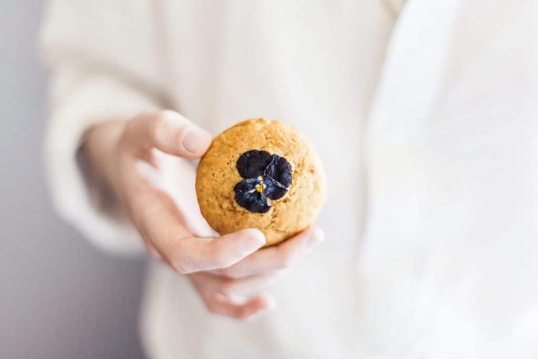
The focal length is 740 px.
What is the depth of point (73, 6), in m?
0.543
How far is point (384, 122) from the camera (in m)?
0.443
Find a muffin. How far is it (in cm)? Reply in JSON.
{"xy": [261, 181], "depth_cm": 38.8}
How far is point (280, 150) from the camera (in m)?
0.398
